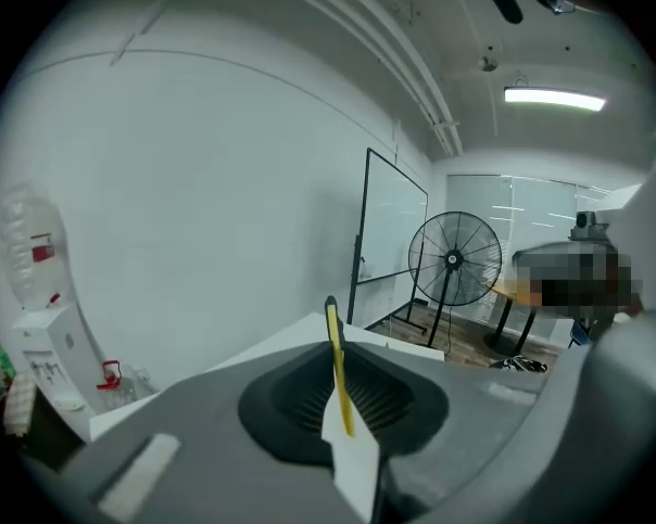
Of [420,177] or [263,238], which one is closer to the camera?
[263,238]

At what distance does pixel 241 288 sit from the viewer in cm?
86.7

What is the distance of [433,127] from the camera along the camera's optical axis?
145.8 centimetres

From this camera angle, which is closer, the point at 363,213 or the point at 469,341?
the point at 363,213

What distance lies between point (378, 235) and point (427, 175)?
6.868 ft

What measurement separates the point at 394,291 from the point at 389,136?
1893 millimetres

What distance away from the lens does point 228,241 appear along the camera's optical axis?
784 millimetres

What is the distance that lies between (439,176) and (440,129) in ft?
2.991

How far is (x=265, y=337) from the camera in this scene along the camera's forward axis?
3.303ft

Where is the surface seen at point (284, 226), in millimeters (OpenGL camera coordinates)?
(-268, 218, -968)

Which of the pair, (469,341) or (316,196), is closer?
(316,196)

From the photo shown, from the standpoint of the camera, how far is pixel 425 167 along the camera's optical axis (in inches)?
84.48

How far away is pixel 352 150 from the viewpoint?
1.185m

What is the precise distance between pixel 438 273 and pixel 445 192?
188.1cm

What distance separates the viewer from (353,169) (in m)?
1.230

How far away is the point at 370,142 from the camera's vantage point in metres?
1.300

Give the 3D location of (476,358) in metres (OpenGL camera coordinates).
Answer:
(1.580, -1.053, -1.220)
